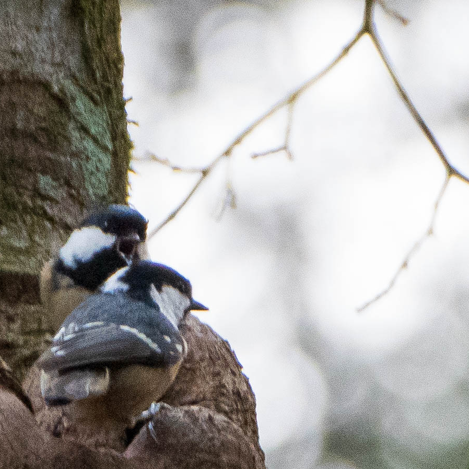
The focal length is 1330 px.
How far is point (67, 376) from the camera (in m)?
0.553
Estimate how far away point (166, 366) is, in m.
0.571
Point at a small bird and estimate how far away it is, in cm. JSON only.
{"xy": [120, 344], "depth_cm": 57.4}
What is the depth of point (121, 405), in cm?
57.0
